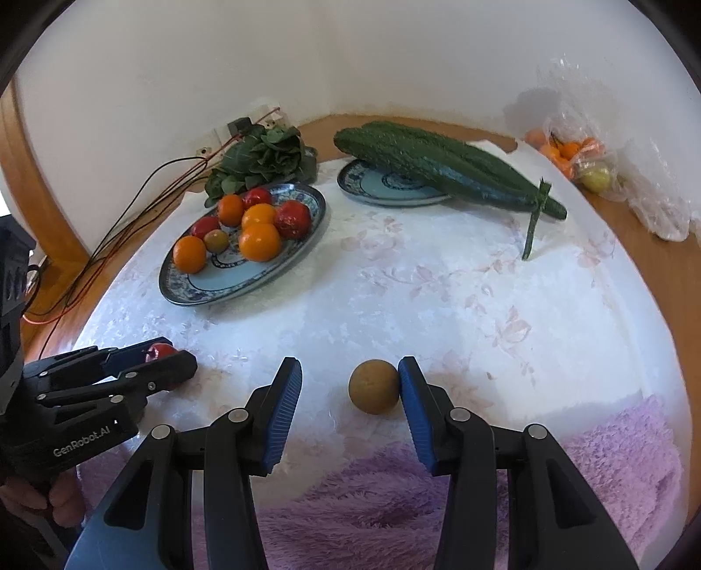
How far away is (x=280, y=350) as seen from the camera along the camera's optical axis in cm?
15.7

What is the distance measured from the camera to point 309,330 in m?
0.16

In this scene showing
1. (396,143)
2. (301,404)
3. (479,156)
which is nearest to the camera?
(301,404)

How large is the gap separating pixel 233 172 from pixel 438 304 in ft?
0.98

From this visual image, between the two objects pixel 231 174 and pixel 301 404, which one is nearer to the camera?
pixel 301 404

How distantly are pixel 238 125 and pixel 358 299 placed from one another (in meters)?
0.55

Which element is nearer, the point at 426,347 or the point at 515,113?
the point at 426,347

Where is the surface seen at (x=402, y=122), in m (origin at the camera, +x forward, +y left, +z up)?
(0.475, -0.109, 0.359)

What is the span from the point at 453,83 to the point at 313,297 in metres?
0.49

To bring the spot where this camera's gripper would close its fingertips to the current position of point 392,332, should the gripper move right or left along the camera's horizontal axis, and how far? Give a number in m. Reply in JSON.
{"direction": "right", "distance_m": 0.023}

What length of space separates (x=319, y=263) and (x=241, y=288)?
6.2cm

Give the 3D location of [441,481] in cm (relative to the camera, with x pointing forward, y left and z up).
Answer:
(9.1, -3.9, -8.0)

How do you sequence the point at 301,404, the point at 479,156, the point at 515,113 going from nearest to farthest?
the point at 301,404 → the point at 479,156 → the point at 515,113

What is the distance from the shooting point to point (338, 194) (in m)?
0.27

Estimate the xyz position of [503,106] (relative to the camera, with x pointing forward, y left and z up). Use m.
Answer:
(0.326, -0.264, 0.325)

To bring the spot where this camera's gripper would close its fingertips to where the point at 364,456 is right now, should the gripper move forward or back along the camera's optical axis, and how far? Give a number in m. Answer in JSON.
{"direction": "back", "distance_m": 0.020}

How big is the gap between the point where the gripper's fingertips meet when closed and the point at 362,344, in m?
0.02

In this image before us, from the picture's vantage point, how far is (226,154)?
0.29m

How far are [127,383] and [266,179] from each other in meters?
0.28

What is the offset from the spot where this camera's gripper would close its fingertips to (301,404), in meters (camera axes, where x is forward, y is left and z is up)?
(0.003, 0.027, -0.021)

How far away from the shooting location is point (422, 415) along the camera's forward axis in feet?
0.27

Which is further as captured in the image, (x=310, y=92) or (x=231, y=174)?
(x=310, y=92)

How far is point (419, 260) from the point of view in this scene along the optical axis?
18.5 cm

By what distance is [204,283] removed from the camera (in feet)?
0.70

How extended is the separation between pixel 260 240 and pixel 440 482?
19.1 centimetres

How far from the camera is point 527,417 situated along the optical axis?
3.97 inches

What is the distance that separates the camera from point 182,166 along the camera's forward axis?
49.6 centimetres
